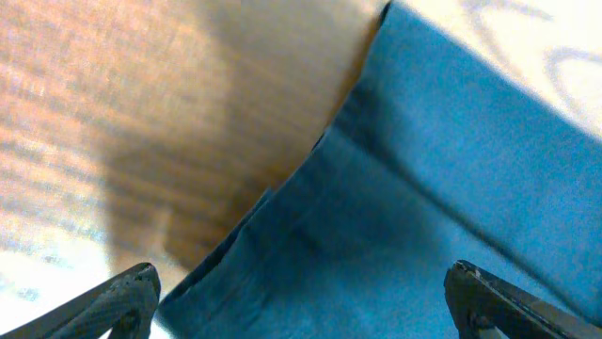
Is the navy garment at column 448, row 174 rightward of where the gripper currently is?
Yes.

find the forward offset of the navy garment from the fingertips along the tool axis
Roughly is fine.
Roughly 101 mm.

